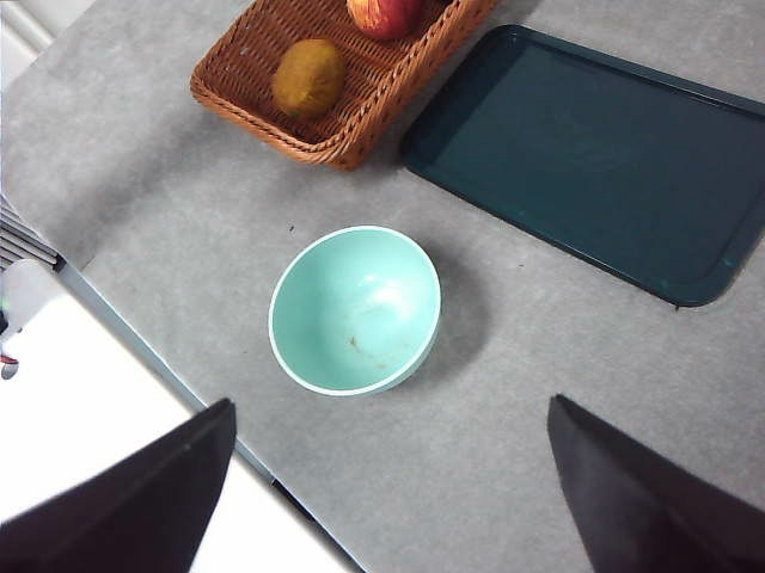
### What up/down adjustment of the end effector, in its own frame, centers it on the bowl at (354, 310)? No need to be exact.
9 centimetres down

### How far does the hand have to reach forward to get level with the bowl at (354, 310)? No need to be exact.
approx. 27 centimetres

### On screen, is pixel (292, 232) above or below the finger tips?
above

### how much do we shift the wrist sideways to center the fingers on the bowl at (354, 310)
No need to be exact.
3 centimetres left

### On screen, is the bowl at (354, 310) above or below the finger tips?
above

